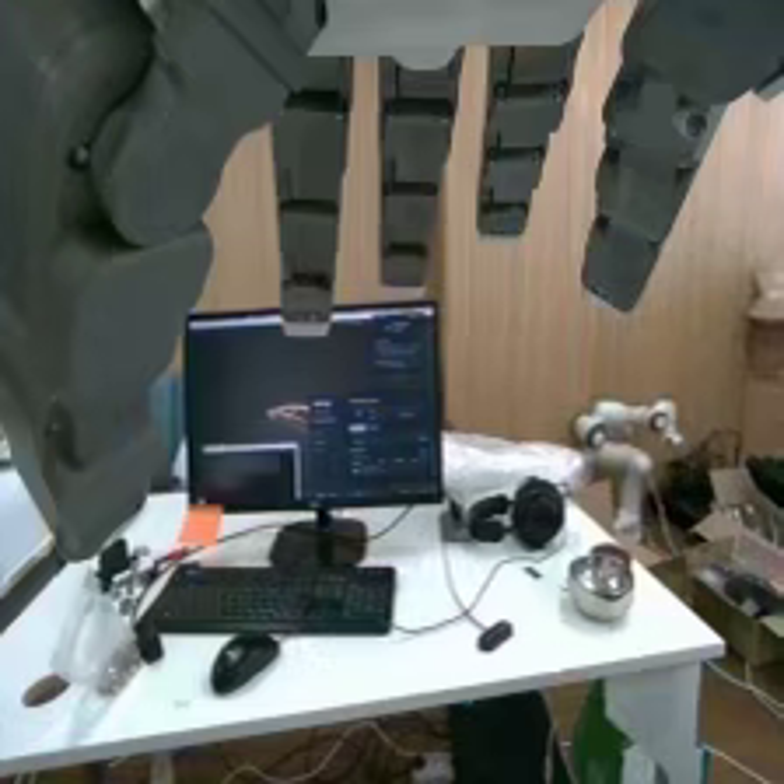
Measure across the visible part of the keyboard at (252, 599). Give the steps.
Real size ≈ 43.2 cm
Edge pixels: (159, 598), (390, 602)
Size in the image = sqrt((390 - 159)^2 + (602 - 598)^2) = 231 px
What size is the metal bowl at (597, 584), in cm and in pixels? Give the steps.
Real size ≈ 10.5 cm
Edge pixels: (572, 584), (631, 584)
Size in the image = 631 - 572 = 59 px
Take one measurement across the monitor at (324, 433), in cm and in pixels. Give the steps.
Real size ≈ 52.5 cm
Edge pixels: (190, 442), (438, 427)
Size in the image = sqrt((438 - 190)^2 + (442 - 427)^2) = 248 px
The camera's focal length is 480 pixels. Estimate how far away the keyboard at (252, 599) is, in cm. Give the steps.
Distance from the camera = focal length * real size / size in the image = 480 * 43.2 / 231 = 89.8 cm
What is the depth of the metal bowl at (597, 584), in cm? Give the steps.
Distance from the camera = focal length * real size / size in the image = 480 * 10.5 / 59 = 85.4 cm
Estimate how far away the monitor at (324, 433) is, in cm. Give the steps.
Distance from the camera = focal length * real size / size in the image = 480 * 52.5 / 248 = 101.6 cm
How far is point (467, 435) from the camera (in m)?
1.240
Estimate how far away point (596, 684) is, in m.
1.328
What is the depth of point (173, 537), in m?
1.122
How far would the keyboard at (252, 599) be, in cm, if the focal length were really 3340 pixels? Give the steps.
Distance from the camera = focal length * real size / size in the image = 3340 * 43.2 / 231 = 624.6 cm
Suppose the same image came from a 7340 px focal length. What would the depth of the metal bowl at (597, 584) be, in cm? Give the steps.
Distance from the camera = focal length * real size / size in the image = 7340 * 10.5 / 59 = 1306.3 cm
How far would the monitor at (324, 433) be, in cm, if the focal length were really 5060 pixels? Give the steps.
Distance from the camera = focal length * real size / size in the image = 5060 * 52.5 / 248 = 1071.2 cm
